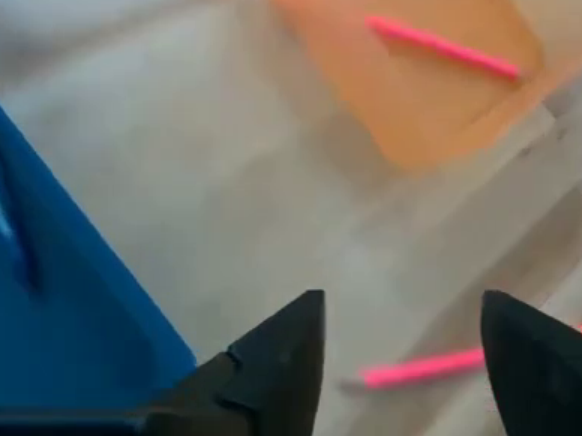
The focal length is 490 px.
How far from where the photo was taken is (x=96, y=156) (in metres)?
0.257

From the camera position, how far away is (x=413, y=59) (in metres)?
0.316

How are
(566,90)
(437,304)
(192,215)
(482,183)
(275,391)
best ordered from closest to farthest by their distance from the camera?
(275,391)
(192,215)
(437,304)
(482,183)
(566,90)

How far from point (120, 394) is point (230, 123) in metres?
0.147

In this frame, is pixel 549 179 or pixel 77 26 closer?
pixel 77 26

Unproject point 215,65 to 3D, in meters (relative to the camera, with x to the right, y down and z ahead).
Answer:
(-0.041, -0.085, 0.282)

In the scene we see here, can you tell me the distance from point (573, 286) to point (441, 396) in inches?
5.00

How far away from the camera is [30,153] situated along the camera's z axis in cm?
19.5

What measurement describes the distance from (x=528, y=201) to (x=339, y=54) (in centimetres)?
16.4

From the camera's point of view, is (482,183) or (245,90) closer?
(245,90)

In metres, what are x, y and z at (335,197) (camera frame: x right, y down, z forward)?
(0.026, -0.012, 0.282)

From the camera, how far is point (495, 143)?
12.57 inches

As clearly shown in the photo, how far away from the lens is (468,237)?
0.976 ft

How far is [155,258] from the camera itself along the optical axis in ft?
0.830

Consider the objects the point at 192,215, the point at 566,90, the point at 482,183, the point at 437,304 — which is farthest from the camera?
the point at 566,90

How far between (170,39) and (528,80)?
24.4 cm

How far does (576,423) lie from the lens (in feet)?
0.205

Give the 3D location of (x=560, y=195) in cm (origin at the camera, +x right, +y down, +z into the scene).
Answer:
(19.2, -1.7, 32.2)

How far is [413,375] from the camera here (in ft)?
0.873

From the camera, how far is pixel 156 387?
240mm

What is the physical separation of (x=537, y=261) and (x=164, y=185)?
0.238m

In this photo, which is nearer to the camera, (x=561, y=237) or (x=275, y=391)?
(x=275, y=391)

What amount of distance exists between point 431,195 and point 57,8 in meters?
0.226
